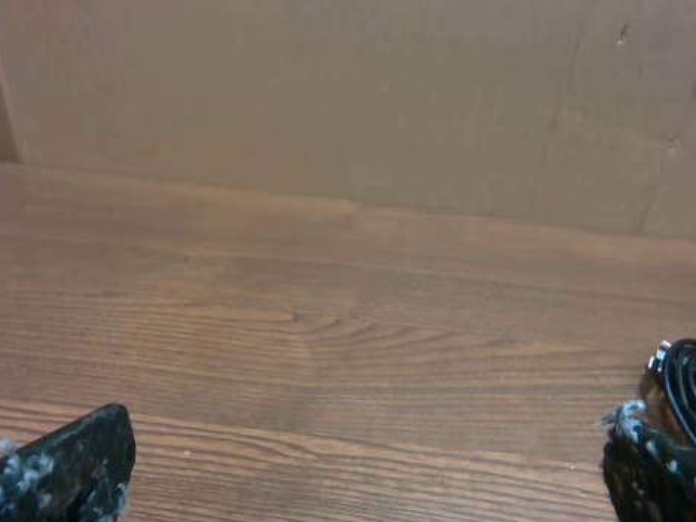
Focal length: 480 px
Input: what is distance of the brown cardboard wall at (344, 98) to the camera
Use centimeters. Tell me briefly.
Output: Looks like 57.3 cm.
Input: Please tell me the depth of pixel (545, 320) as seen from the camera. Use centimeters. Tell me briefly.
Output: 42.5 cm or so.
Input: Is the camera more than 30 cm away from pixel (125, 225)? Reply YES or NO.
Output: YES
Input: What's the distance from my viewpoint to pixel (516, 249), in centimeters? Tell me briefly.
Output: 54.1 cm from the camera.
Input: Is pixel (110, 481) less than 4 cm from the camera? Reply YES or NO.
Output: NO
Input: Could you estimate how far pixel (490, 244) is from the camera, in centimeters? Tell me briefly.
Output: The camera is 54.8 cm from pixel (490, 244).
